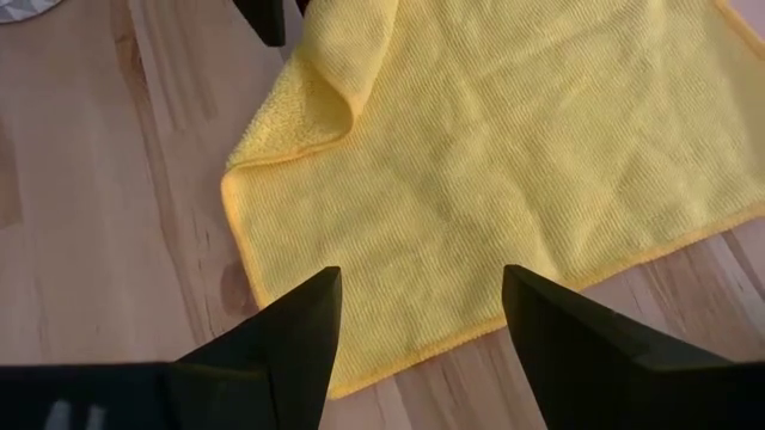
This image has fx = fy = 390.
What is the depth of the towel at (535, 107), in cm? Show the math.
Physical size ~ 30.4 cm
Edge pixels: (236, 238), (729, 23)
Size in pixels = sqrt((729 - 236)**2 + (238 - 23)**2) = 538 px
Depth = focal length * physical size / size in pixels = 390 * 30.4 / 538 = 22.0 cm
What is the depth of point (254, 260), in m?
0.213
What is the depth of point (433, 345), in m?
0.193
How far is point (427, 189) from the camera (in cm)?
21.3
